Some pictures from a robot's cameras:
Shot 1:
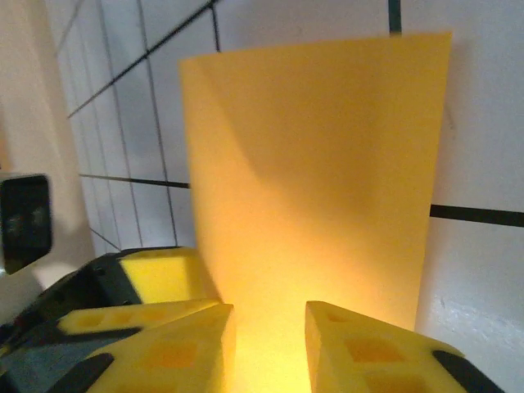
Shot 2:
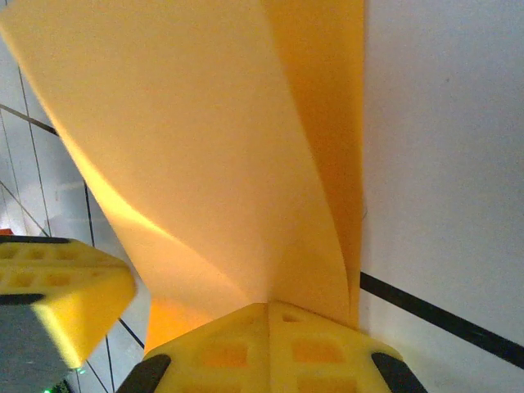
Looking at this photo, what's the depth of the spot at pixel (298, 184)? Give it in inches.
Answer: Around 2.7 inches.
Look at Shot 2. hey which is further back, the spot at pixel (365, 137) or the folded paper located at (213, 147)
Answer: That's the folded paper located at (213, 147).
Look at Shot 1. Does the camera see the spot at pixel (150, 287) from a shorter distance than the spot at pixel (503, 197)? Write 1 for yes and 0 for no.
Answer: 0
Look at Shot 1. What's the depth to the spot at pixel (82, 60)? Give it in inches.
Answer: Estimated at 16.0 inches.
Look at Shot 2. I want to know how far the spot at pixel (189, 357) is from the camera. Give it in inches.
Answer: I'd say 2.5 inches.
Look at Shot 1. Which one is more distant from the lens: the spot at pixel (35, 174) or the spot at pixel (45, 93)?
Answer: Looks like the spot at pixel (45, 93).
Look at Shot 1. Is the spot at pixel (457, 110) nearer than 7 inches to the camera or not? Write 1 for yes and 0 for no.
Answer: 1
